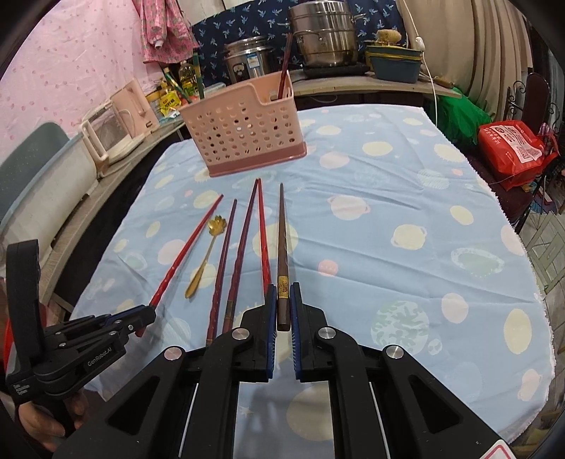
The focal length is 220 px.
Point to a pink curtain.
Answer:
[71,71]

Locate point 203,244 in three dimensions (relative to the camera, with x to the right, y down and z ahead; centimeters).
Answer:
(-10.5, 0.9, 27.3)

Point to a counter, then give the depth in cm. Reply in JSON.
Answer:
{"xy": [370, 226], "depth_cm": 22.6}

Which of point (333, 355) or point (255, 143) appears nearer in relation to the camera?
point (333, 355)

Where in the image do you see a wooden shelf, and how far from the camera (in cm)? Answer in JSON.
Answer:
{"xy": [353, 87], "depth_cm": 57.4}

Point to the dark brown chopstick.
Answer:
(283, 254)

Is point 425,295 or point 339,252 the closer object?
point 425,295

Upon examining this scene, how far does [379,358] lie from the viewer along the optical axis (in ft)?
0.210

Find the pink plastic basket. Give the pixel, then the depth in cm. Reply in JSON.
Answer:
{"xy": [243, 137], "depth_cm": 32.8}

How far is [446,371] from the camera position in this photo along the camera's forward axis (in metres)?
0.113

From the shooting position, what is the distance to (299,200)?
28.1 centimetres

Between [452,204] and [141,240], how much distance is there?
1.548 feet

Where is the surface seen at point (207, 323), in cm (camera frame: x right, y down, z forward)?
(-7.7, 8.6, 19.8)

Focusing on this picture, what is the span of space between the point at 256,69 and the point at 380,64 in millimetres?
554

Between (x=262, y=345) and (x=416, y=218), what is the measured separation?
0.223 m

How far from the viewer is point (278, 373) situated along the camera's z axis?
6.03 inches

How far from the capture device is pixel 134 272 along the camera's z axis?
0.893 ft

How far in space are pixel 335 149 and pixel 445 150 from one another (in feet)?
0.676

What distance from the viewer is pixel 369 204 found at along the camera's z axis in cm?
24.7

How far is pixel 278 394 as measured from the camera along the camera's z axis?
0.141m

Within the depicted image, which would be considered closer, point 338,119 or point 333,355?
point 333,355

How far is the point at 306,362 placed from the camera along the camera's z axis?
63 millimetres
